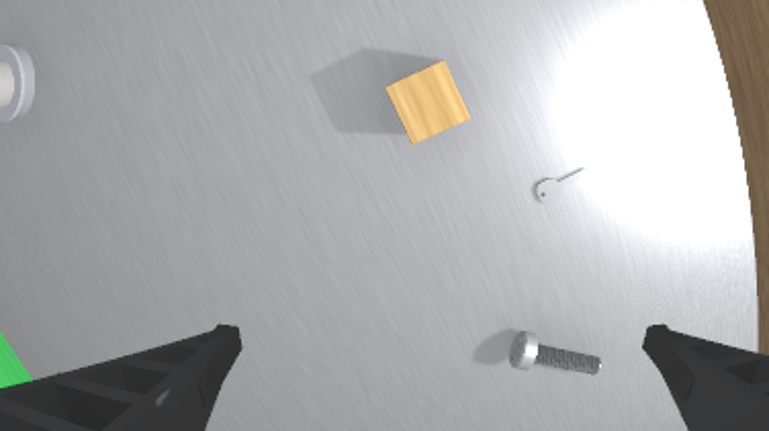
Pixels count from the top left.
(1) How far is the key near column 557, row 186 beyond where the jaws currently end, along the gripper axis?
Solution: about 0.281 metres
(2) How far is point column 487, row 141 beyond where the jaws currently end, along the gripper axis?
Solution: about 0.286 metres
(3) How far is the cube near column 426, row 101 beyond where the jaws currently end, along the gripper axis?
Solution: about 0.238 metres
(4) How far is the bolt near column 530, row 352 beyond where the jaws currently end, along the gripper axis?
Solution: about 0.255 metres
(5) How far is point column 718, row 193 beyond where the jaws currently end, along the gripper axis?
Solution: about 0.281 metres
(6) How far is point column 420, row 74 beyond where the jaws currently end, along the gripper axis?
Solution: about 0.238 metres
